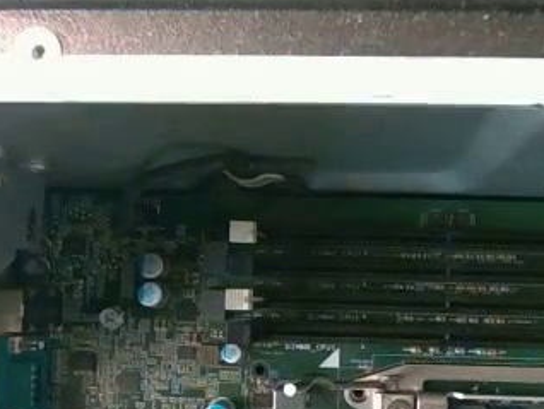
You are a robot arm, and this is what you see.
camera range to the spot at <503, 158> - 16.0 centimetres
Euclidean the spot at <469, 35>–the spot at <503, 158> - 9.6 centimetres
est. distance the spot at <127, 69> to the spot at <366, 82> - 2.6 centimetres
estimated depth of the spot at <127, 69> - 7.6 centimetres
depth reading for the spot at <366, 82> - 7.2 centimetres
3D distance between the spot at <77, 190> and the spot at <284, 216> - 6.9 centimetres
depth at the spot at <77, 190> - 23.3 centimetres
